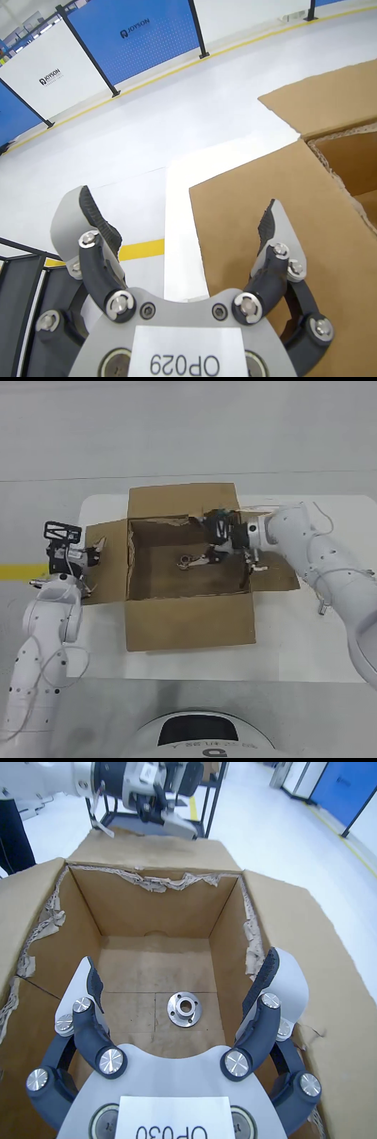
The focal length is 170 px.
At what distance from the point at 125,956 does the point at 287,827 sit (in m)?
3.12

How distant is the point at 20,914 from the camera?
0.504ft

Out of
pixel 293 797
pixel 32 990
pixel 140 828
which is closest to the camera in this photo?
pixel 32 990

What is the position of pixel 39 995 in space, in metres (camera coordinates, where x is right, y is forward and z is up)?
(-0.146, 0.157, -0.044)

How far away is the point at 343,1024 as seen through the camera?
144 millimetres

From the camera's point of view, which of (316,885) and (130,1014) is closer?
(130,1014)

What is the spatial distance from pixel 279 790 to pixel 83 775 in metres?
4.91

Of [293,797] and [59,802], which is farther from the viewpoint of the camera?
[293,797]

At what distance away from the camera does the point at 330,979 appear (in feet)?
0.55

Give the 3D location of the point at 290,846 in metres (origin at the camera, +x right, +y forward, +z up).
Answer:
(1.263, 2.056, 1.287)

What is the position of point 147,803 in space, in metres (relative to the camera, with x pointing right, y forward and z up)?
(-0.054, 0.209, 0.192)

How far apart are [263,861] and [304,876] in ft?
1.53

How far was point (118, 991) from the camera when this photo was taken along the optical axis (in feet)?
0.92

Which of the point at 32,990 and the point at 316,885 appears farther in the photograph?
the point at 316,885

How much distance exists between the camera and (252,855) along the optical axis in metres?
1.83

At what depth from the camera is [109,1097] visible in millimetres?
55

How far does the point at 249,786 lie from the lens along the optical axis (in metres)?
3.15

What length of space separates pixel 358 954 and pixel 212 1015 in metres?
1.66

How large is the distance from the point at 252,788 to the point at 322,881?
2.83 m

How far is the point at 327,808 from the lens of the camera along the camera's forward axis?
2.89 m

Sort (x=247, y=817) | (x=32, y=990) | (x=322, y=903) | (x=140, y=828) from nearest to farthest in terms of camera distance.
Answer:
(x=32, y=990), (x=140, y=828), (x=322, y=903), (x=247, y=817)

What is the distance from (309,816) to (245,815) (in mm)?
1445

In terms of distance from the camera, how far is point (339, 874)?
6.220 feet
